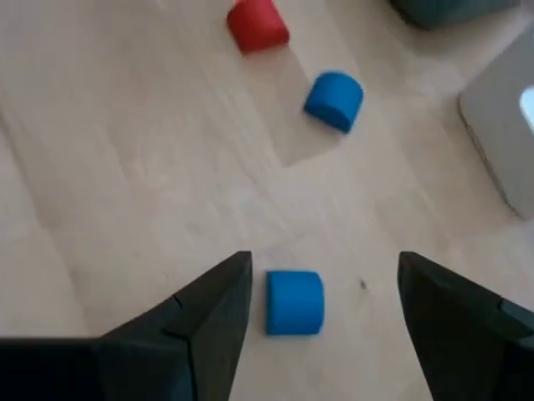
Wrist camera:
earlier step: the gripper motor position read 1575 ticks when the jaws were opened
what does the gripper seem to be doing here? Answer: it looks like it's lining up to pick up a small block from the table.
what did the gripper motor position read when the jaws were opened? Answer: 1575 ticks
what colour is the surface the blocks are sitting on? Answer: it's a light wood colour, kind of beige.
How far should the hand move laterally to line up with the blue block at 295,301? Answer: 0.8 cm left
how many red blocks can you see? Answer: there's one red block.
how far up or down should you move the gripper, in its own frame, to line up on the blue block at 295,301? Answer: 6.4 cm down
